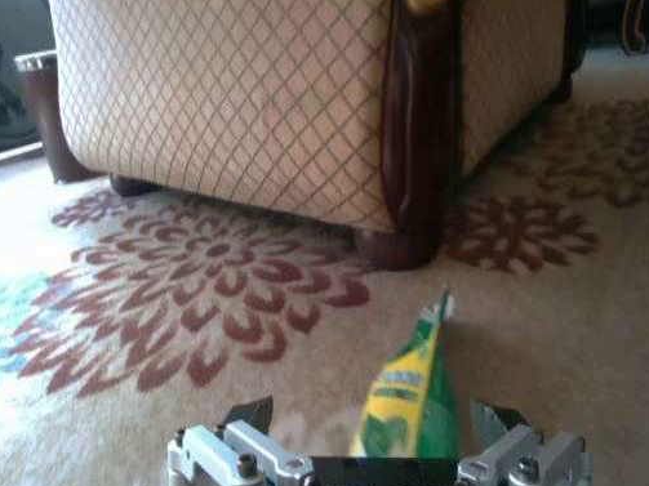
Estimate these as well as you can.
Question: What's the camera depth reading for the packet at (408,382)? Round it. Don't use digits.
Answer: thirty centimetres

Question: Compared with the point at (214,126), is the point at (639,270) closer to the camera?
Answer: yep

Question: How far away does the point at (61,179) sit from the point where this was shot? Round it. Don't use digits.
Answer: one hundred thirteen centimetres

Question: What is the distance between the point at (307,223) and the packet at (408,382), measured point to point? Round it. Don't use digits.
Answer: forty-one centimetres

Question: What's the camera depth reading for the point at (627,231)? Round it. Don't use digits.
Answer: fifty-one centimetres

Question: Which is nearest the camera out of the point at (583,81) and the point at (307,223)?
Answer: the point at (307,223)

